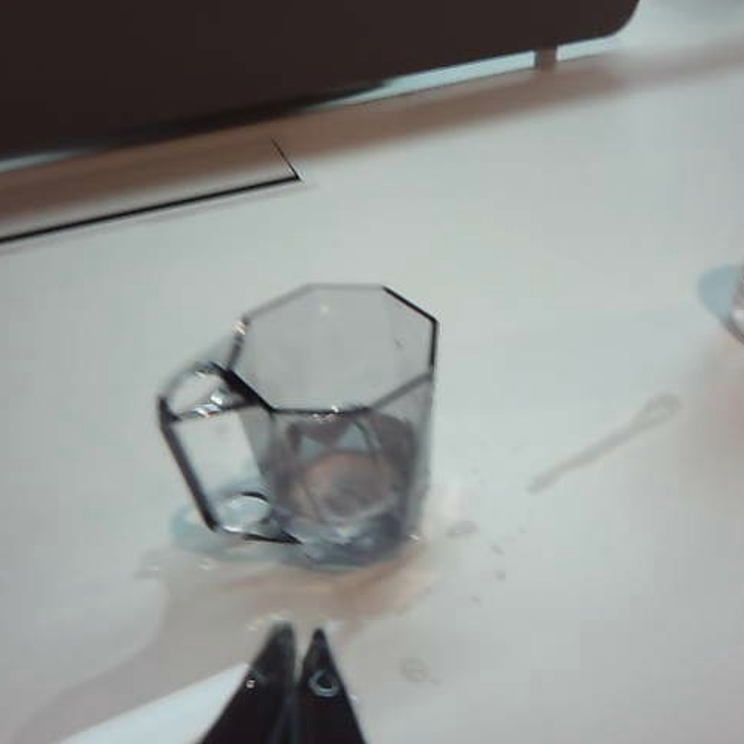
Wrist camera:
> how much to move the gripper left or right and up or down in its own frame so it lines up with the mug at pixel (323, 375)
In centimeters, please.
Left: 1.4 cm, then down: 7.3 cm.
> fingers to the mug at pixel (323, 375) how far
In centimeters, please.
22.1 cm.
